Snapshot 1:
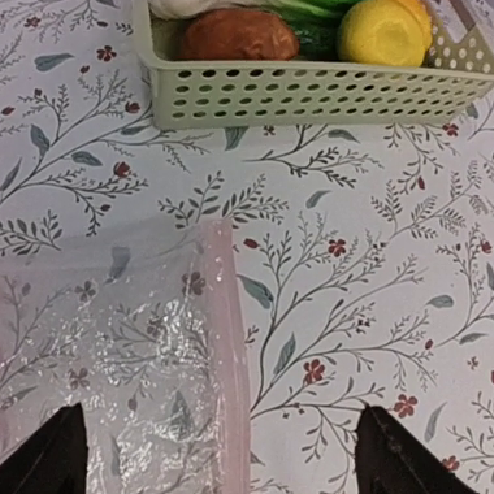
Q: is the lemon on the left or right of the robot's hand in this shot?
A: right
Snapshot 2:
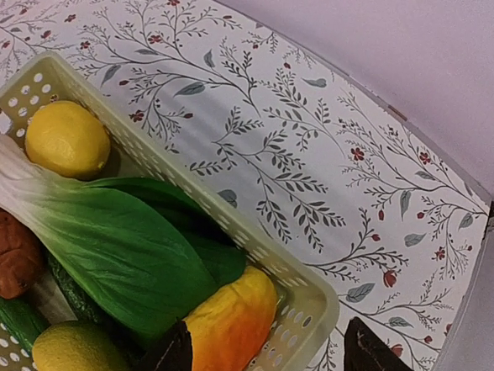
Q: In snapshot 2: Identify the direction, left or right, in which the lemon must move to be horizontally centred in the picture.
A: right
